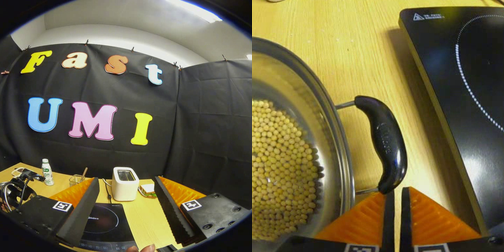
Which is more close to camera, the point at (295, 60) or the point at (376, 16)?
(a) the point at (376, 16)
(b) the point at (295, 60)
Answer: (b)
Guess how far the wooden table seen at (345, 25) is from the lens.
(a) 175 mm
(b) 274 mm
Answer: (b)
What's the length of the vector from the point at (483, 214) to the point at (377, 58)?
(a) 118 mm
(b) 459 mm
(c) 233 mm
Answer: (c)
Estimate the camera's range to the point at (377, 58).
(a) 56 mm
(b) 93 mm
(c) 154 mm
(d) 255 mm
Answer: (d)
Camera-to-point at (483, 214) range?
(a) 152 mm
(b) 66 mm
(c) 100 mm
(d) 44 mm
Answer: (a)
